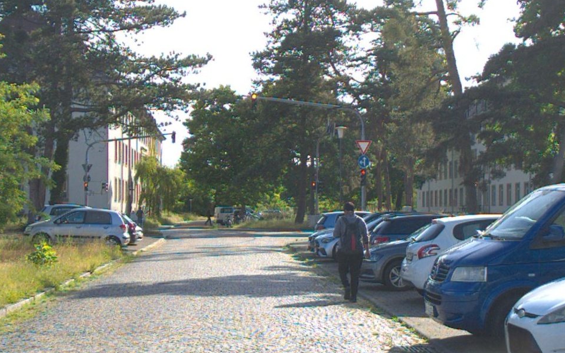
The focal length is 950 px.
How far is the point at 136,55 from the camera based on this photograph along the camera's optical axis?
58587 mm

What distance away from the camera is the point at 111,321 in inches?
522

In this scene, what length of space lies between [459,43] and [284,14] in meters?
29.2

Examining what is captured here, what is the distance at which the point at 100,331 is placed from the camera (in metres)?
12.2

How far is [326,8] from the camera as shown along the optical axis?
75346mm

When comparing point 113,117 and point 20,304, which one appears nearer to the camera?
point 20,304

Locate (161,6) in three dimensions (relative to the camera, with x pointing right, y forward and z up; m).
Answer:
(-7.54, 59.32, 10.09)

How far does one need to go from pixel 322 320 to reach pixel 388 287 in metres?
6.82

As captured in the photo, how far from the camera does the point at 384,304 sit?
16.5 metres

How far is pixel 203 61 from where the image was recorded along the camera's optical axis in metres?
54.5

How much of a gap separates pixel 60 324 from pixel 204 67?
43.7 meters

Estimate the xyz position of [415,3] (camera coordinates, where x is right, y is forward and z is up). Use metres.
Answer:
(7.16, 51.95, 8.87)

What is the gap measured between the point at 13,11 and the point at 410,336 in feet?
143

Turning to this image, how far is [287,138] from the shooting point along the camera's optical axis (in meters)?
78.7

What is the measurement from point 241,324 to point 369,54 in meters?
62.2

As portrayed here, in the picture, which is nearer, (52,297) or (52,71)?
(52,297)

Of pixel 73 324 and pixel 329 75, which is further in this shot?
pixel 329 75

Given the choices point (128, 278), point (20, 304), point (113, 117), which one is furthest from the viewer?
point (113, 117)

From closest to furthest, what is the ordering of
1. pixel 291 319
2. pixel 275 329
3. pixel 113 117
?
1. pixel 275 329
2. pixel 291 319
3. pixel 113 117

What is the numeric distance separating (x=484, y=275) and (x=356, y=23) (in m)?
65.2

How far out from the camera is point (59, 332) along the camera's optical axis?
12304mm

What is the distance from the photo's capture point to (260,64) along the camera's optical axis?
77.0 m

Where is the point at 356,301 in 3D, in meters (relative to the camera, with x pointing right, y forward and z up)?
(1.34, 17.23, -2.16)
